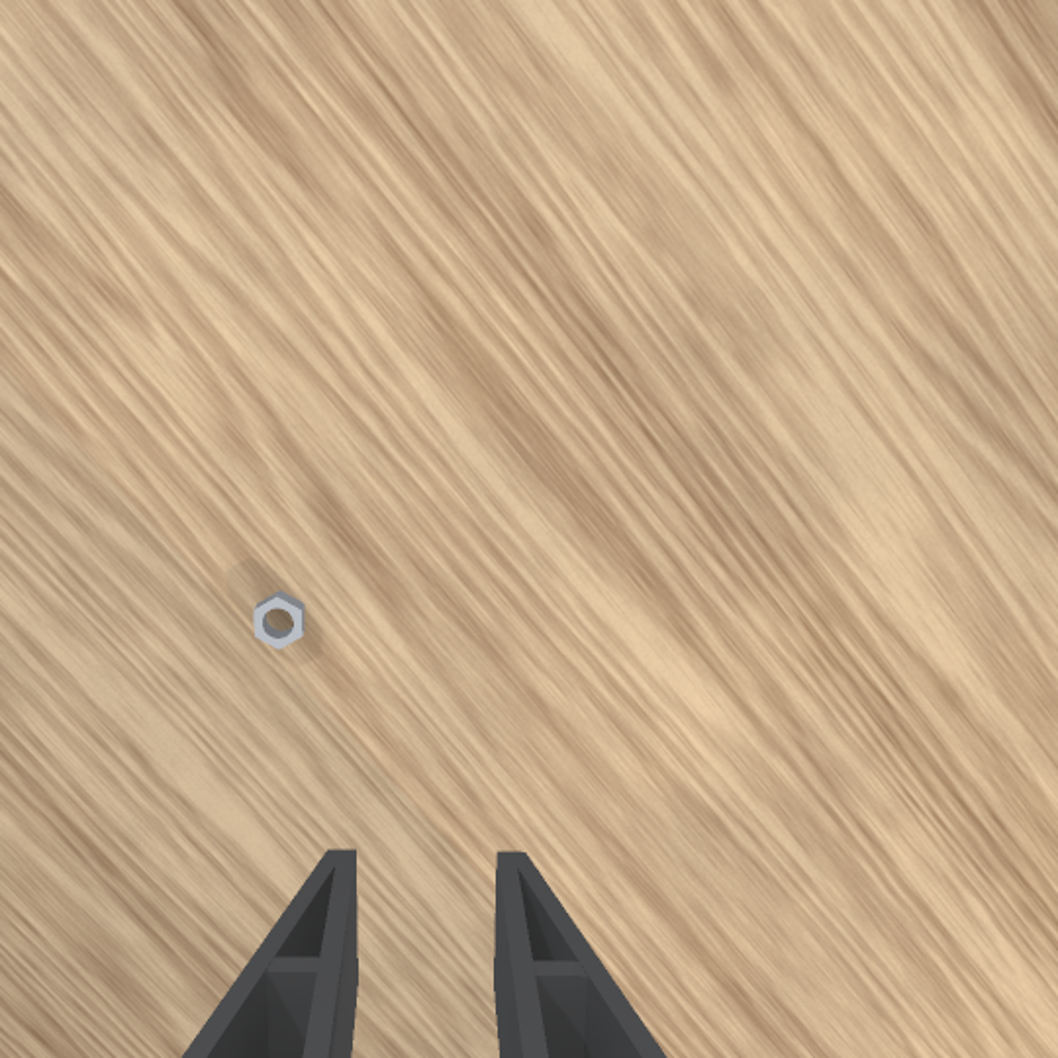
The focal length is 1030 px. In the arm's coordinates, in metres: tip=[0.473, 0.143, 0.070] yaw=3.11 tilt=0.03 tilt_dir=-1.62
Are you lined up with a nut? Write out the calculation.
Nut: at (273, 633)
Where the gripper would land: (426, 655)
Gap right in the image: about -0.030 m
Gap up in the image: about 0.006 m
Image right, in the arm's axes = (cos(yaw), sin(yaw)) = (cos(3.11), sin(3.11)) = (-1.000, 0.032)
Image up, in the arm's axes = (-sin(yaw), cos(yaw)) = (-0.032, -1.000)
Move = gap right * image right + gap up * image up = -0.030 * (-1.000, 0.032) + 0.006 * (-0.032, -1.000) = (0.030, -0.007) m
Target = tip + move = (0.473, 0.143) + (0.030, -0.007) = (0.503, 0.136) m
Distance to move = sqrt(0.030^2 + (-0.007)^2) = 0.031 m
Lined up (within 0.02 m)? 0.031 >= 0.02, so no
